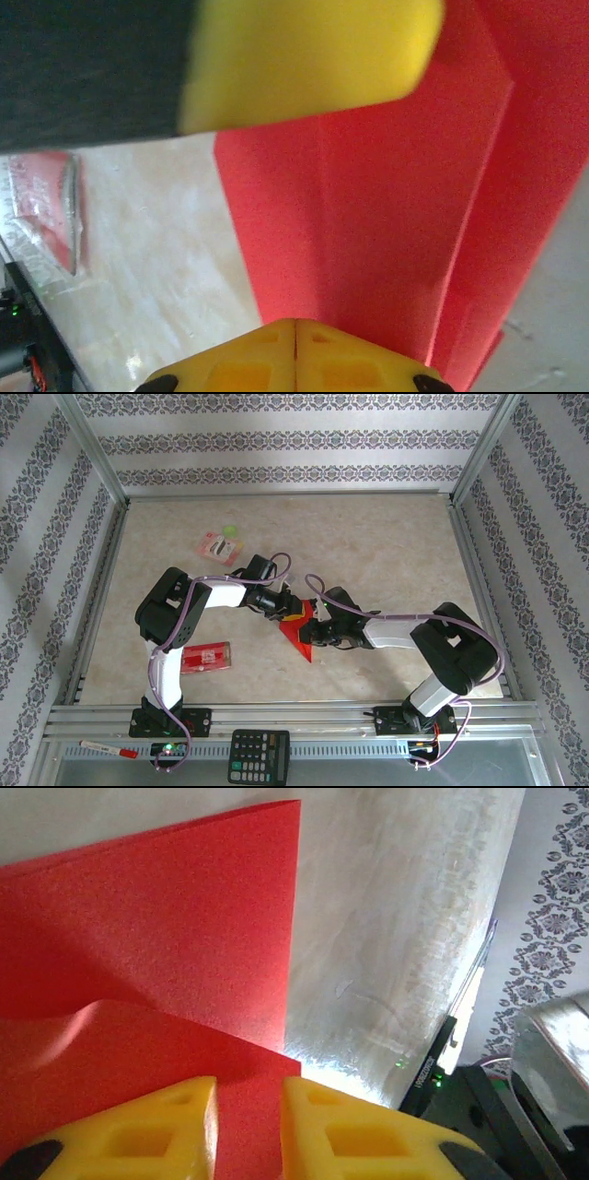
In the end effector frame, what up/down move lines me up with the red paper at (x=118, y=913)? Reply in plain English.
The vertical component of the red paper at (x=118, y=913)'s offset from the gripper axis, in the wrist image, is 4.7 cm up.
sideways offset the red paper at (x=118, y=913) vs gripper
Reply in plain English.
Measured left/right from the fingertips, the red paper at (x=118, y=913) sits 1.9 cm left.
